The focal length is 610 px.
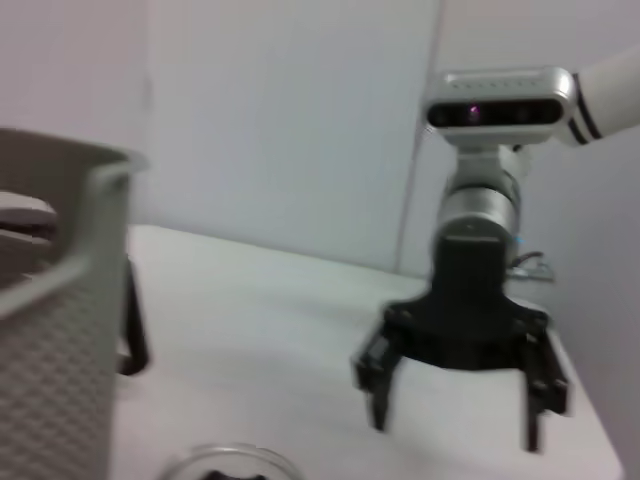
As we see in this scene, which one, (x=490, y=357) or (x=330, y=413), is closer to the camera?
(x=490, y=357)

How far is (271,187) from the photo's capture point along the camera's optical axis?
0.85 metres

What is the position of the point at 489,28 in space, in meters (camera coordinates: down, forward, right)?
(-0.263, 0.747, 0.214)

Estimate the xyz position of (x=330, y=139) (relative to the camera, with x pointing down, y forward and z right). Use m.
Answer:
(-0.141, 0.818, 0.022)

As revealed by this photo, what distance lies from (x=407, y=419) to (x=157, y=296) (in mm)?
297

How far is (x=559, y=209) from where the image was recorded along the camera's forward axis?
0.78 meters

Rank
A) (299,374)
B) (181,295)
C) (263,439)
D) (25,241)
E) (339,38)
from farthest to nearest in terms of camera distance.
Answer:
(339,38) > (181,295) > (299,374) > (263,439) > (25,241)

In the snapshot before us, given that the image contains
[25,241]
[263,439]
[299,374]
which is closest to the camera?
[25,241]

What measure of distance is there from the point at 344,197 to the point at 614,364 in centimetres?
42.1

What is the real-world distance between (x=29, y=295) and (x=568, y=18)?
0.71 m

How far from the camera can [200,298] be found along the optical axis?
646mm

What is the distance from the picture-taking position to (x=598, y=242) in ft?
2.55

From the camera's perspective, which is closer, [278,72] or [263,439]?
[263,439]

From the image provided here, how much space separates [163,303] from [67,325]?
0.35 meters

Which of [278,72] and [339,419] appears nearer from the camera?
[339,419]

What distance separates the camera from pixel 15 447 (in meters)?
0.24

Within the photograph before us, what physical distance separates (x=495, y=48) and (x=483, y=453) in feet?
1.67

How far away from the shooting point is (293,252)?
0.87m

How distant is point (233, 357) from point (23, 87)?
537 millimetres

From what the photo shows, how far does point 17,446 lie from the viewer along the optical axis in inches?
9.70

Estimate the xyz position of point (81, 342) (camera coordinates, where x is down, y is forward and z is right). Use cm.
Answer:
(4.6, 28.9, -10.9)

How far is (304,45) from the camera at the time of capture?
2.602ft

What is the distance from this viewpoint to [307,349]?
0.56 meters
